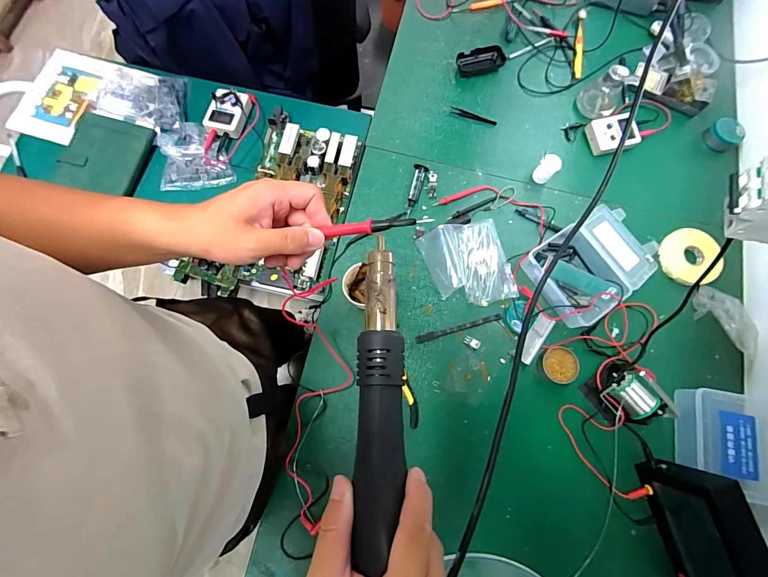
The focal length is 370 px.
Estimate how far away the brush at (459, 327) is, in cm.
68.7
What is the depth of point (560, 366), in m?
0.652
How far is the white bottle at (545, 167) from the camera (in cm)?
75.2
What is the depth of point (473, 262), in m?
0.694
